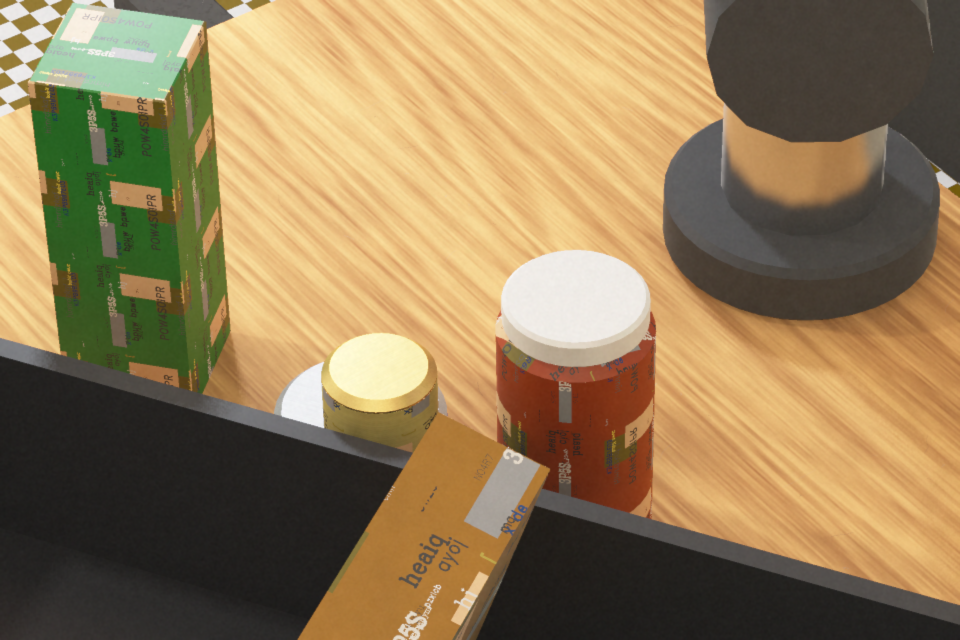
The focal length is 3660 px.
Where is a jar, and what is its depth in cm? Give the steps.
Position in the image: (580, 376)
Endpoints: (496, 381), (654, 385)
Span in the image = sqrt((654 - 496)^2 + (385 - 381)^2) = 158 px
Actual span: about 7.3 cm
Distance from the camera = focal length * actual span / span in the image = 3660 * 7.3 / 158 = 169.1 cm
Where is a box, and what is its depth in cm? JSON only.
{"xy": [132, 193], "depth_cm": 174.8}
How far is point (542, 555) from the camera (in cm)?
163.3
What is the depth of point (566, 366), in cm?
165.6
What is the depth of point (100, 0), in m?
3.50
